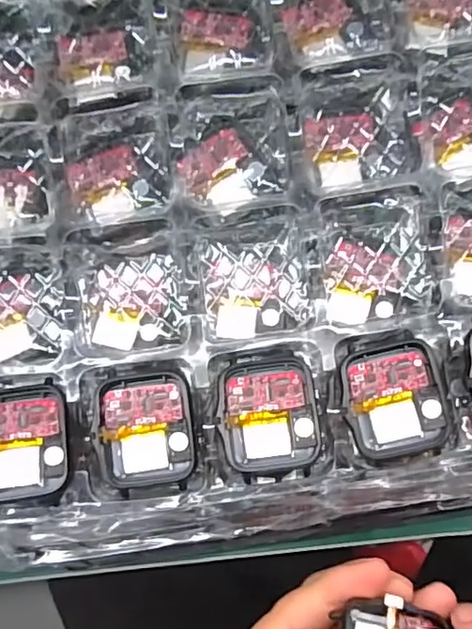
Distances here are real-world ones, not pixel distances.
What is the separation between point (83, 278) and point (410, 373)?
0.452ft

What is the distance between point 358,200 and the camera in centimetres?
23.2

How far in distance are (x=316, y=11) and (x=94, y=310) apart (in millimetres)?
168

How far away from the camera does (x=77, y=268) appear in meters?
0.234

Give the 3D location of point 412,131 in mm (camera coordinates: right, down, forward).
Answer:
(75, -74, 236)

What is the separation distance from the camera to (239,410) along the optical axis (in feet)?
0.695

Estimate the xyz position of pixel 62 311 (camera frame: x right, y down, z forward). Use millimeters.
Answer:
(-70, 1, 232)

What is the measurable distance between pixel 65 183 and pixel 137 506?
0.137m

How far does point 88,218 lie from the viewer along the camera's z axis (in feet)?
0.785

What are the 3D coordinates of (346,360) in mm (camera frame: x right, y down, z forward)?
(44, 19, 211)

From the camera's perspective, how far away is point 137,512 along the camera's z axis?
0.201 meters

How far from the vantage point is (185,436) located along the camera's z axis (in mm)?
210

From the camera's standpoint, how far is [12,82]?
0.837ft

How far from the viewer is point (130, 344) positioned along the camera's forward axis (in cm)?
23.5

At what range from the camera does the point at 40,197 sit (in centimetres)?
24.3
